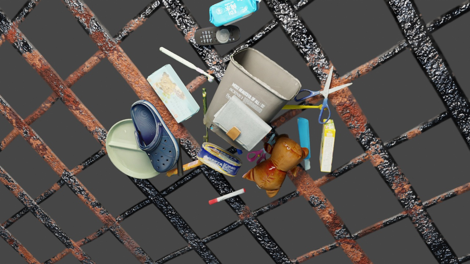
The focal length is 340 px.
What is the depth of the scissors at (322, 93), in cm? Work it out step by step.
Opposite edges: (352, 83), (318, 121)
Real size across the line of sight ≈ 14.9 cm
Size in the image = √((352 - 318)² + (121 - 83)²) = 51 px
Distance = focal length · real size / size in the image = 340 · 14.9 / 51 = 99.3 cm
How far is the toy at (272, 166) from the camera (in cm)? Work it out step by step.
Opposite edges: (293, 140), (260, 188)
Real size across the line of sight ≈ 18.5 cm
Size in the image = √((293 - 260)² + (188 - 140)²) = 58 px
Distance = focal length · real size / size in the image = 340 · 18.5 / 58 = 108.4 cm
